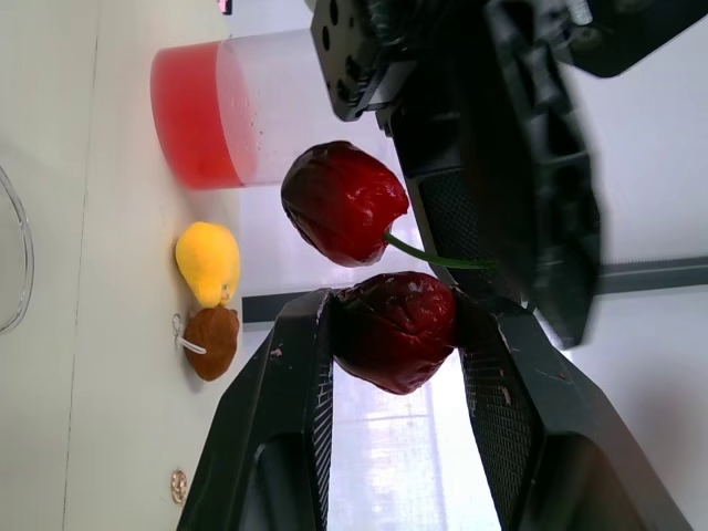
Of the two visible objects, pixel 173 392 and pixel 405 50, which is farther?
pixel 173 392

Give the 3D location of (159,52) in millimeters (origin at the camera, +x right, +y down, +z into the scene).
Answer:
(-197, -214, 433)

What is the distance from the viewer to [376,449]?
727 millimetres

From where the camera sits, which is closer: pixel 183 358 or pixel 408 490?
pixel 183 358

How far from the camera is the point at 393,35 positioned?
3.53 inches

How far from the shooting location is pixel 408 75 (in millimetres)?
117

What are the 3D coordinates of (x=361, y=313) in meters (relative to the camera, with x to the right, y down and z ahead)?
(0.001, 0.010, 0.091)

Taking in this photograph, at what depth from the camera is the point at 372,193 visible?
0.325 ft

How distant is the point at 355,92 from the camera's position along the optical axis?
4.31 inches

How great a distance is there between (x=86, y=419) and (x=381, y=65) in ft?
0.963

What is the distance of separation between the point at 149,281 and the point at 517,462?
0.380m

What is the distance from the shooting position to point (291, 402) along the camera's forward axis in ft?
0.203

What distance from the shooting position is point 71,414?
26.6 cm

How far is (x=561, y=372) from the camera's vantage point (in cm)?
6.4

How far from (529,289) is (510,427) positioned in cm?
3.2

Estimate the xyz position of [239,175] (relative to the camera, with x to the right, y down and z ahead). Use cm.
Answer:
(-12.6, -9.8, 46.8)

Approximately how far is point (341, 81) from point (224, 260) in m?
0.361

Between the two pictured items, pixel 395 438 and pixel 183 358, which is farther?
pixel 395 438

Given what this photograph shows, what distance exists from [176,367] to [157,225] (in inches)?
5.39

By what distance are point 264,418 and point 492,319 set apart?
4.1 centimetres

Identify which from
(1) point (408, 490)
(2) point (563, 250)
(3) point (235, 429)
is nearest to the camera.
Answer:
(3) point (235, 429)

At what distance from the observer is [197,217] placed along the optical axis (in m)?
0.505

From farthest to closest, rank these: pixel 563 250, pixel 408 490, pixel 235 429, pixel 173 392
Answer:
pixel 408 490, pixel 173 392, pixel 563 250, pixel 235 429
